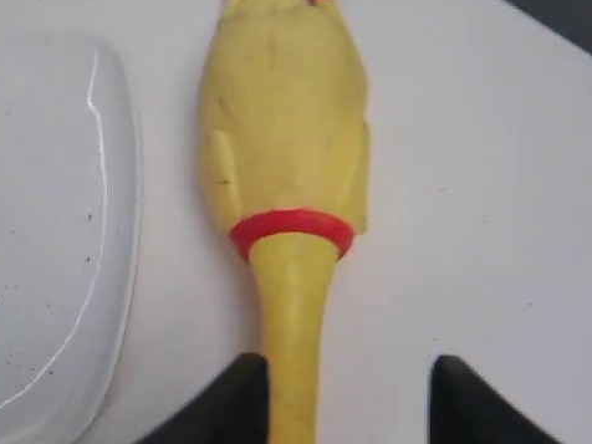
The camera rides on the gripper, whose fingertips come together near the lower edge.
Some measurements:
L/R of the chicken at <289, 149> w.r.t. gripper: left
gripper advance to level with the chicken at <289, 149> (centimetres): 15.6
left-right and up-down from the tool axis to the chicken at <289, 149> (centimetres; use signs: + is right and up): (-2.2, 2.7)
